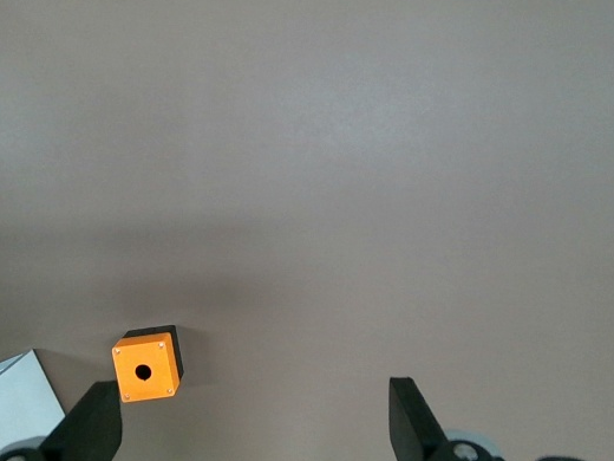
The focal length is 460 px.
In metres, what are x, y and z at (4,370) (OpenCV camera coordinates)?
(-0.396, 0.183, 0.577)

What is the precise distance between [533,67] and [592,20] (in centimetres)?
9.7

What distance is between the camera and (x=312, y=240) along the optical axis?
2.130 feet

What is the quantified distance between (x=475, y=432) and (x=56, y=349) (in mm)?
640

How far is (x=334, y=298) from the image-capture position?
0.66m

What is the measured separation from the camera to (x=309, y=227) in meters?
0.65

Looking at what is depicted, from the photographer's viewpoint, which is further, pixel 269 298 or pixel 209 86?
pixel 269 298

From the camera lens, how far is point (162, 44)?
59.5cm

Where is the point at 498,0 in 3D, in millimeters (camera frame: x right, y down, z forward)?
(255, -306, 609)

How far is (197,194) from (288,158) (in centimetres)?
13.6

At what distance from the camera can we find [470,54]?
619 millimetres

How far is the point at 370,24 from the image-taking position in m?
0.60

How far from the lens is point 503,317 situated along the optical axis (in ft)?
2.24

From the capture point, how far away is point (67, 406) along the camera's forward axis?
2.193ft

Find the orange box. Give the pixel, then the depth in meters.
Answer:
(148, 365), 0.599 meters

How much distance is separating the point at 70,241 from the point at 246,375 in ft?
1.05

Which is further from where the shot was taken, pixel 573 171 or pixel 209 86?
pixel 573 171
